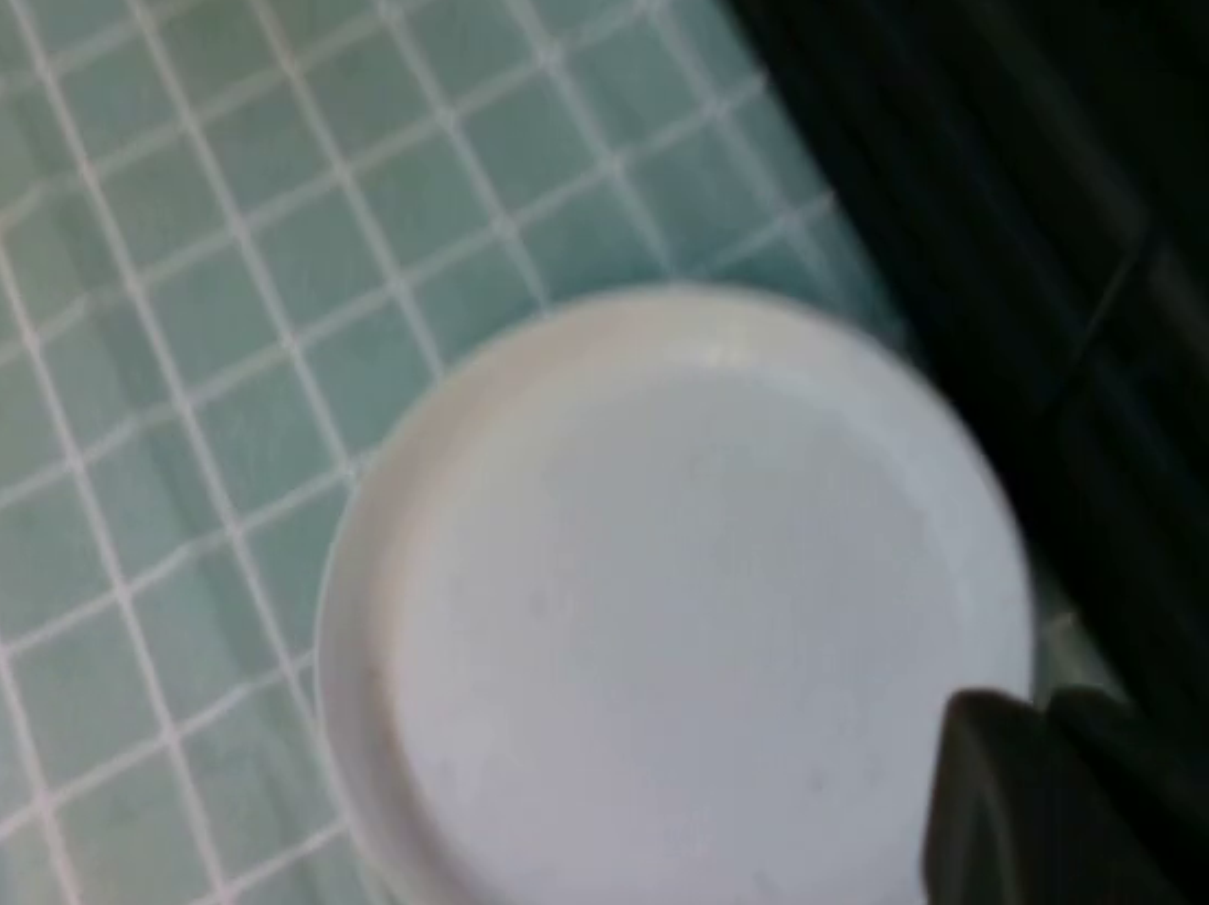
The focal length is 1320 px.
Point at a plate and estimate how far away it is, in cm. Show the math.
Pixel: (669, 578)
Edge pixels: (319, 608), (1029, 608)
Span in the image = 1029 − 319 = 710 px
Physical span ≈ 19.2 cm
Depth = focal length × physical span ÷ span in the image = 1320 × 19.2 ÷ 710 = 35.7 cm
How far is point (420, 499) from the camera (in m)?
0.394
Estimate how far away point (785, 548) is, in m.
0.373
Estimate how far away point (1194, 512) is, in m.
0.295
